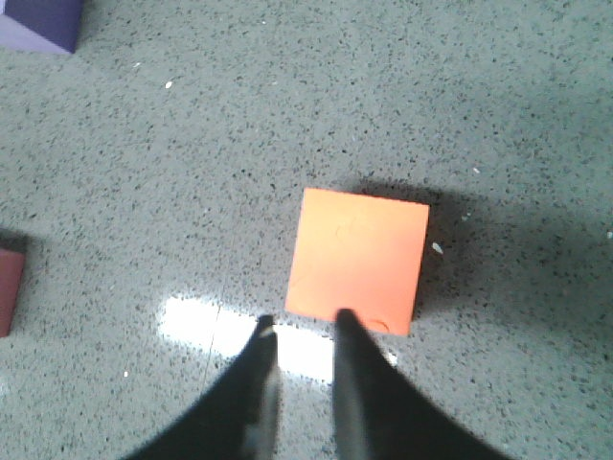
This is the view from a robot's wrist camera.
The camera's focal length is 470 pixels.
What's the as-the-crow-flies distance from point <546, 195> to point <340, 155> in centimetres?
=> 11.5 centimetres
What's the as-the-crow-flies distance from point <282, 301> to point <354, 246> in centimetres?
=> 8.5 centimetres
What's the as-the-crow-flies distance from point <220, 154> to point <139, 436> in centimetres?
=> 18.5 centimetres
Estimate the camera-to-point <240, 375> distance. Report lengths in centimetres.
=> 8.3 centimetres
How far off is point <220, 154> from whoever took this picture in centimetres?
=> 30.3 centimetres
